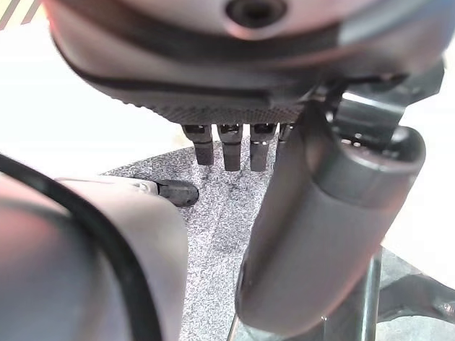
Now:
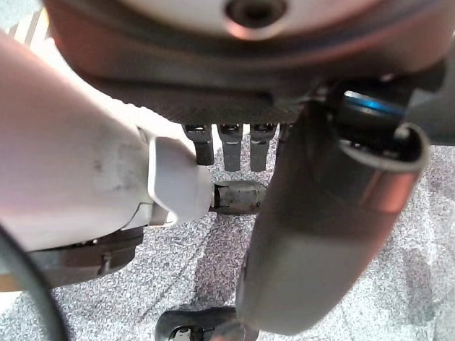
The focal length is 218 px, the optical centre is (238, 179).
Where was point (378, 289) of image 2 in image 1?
hidden
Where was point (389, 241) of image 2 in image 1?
hidden
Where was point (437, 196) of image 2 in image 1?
hidden
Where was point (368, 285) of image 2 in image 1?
hidden
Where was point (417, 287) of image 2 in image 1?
hidden
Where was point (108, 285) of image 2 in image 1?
hidden
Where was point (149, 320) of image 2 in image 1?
hidden
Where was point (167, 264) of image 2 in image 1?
hidden
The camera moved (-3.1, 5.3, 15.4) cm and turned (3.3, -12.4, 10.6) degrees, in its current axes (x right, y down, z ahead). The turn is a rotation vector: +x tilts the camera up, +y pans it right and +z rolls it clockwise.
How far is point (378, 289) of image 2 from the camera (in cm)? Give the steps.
In image 1: hidden, so can't triangulate
Depth by eye: about 43.2 cm
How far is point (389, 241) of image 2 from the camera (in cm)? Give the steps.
In image 1: hidden, so can't triangulate
Depth by eye: about 44.3 cm
